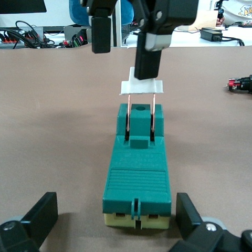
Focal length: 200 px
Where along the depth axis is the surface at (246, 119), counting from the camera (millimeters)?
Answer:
Around 258 mm
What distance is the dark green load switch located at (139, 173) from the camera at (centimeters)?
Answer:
Around 13.9 cm
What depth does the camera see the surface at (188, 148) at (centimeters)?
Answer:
Around 21.1 cm
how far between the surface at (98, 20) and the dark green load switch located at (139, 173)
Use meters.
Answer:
Around 0.173 m
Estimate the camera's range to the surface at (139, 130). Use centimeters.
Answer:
Around 17.4 cm
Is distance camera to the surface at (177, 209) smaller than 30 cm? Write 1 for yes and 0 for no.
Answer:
1
